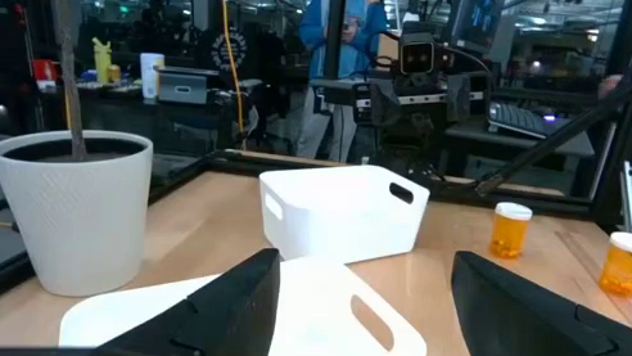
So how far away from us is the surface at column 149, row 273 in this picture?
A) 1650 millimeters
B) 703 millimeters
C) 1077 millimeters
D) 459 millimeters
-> D
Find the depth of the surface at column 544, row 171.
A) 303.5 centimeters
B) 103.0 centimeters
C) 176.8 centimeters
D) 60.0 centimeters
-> B
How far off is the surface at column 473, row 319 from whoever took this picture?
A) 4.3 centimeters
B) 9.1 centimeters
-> B
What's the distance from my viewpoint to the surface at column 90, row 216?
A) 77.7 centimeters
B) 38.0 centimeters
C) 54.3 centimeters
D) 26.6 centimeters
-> B
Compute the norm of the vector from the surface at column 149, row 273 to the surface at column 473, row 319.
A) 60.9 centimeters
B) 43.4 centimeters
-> B
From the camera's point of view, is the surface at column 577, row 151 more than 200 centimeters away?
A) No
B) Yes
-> A
